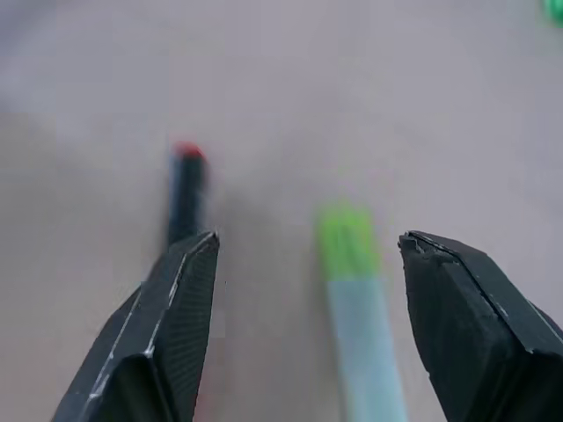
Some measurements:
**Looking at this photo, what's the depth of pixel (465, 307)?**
It's roughly 6.5 cm from the lens.

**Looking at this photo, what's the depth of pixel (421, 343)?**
It's roughly 8.2 cm from the lens.

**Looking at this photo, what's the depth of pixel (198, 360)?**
It's roughly 7.6 cm from the lens.

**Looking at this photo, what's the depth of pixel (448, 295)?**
It's roughly 7.0 cm from the lens.

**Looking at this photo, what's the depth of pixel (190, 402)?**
It's roughly 7.0 cm from the lens.

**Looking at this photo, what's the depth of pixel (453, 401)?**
It's roughly 6.8 cm from the lens.

